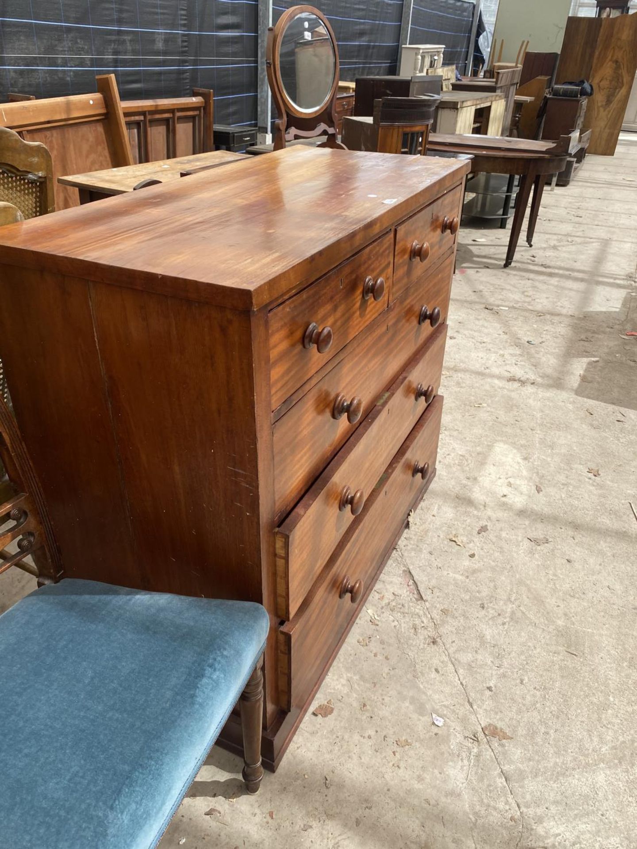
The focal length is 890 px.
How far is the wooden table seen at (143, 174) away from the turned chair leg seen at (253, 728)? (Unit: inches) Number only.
91.5

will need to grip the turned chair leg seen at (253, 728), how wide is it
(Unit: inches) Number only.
1.9

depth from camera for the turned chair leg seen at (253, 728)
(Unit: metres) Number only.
2.245

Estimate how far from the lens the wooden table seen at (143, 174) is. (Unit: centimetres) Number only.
363.6

